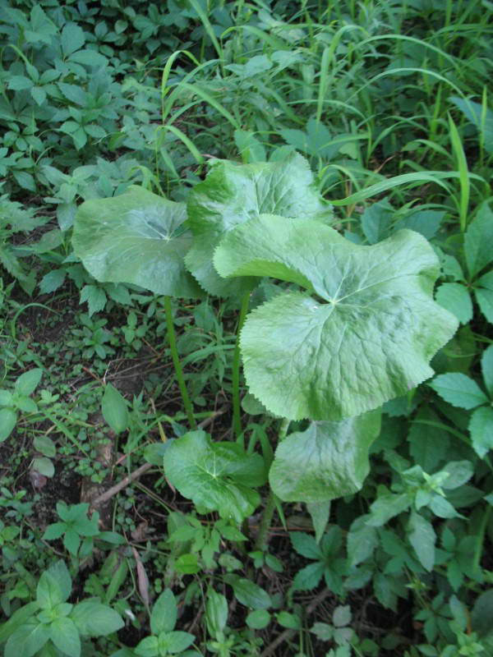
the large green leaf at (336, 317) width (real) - 253 millimetres
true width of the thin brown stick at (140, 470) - 11 millimetres
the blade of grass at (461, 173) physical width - 14 millimetres
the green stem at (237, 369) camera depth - 1060 millimetres
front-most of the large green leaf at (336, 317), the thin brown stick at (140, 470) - The large green leaf
